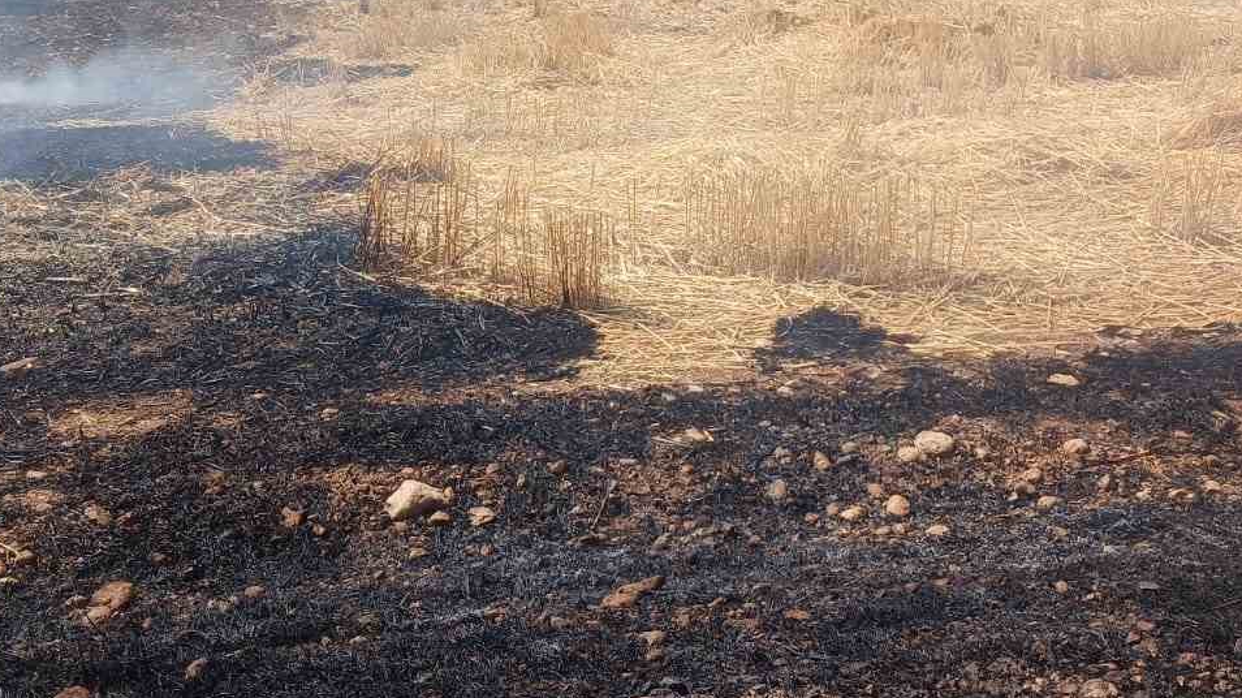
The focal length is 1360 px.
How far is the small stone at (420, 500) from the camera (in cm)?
456.6
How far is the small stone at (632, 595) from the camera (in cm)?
407.4
